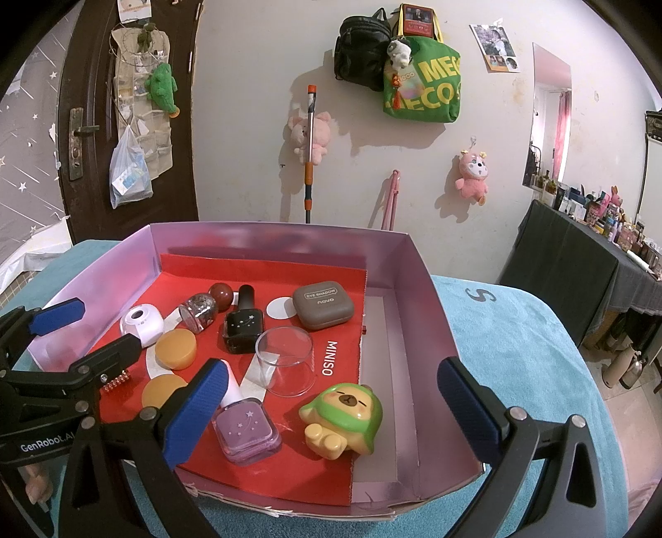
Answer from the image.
To fit around the grey eye shadow case located at 322,305, the fingers should spread 1.9 inches.
Along the camera's viewing axis, the purple polish bottle located at 249,438 is 4.6 inches out.
